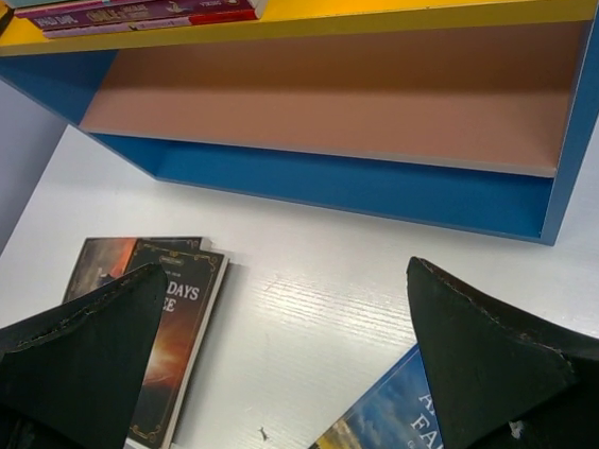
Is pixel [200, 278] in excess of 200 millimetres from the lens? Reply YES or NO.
YES
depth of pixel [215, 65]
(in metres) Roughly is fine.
0.42
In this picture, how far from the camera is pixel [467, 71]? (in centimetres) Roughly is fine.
30
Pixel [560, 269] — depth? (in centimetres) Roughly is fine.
36
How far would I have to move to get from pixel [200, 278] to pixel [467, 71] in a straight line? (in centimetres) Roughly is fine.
34
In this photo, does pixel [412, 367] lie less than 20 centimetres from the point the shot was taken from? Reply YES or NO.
NO
